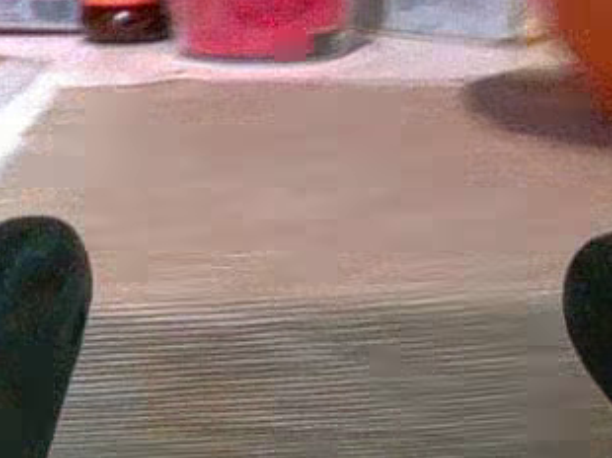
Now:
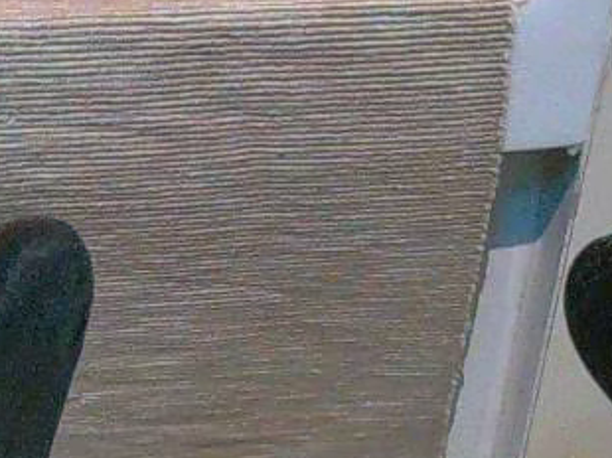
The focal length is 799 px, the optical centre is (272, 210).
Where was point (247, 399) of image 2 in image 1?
out of view
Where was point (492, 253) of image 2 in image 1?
out of view
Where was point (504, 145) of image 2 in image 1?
out of view
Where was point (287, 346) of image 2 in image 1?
out of view
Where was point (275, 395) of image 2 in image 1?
out of view
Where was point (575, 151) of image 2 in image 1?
out of view
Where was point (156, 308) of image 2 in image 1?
out of view
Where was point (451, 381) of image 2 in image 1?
out of view
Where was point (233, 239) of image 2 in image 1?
out of view
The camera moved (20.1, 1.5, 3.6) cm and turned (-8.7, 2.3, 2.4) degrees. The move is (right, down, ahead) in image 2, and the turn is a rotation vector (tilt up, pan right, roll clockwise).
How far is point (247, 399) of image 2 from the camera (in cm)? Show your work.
Match in image 1: out of view, so can't triangulate
Estimated depth ≈ 20.8 cm
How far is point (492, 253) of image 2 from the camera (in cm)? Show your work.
Match in image 1: out of view, so can't triangulate
Estimated depth ≈ 19.4 cm
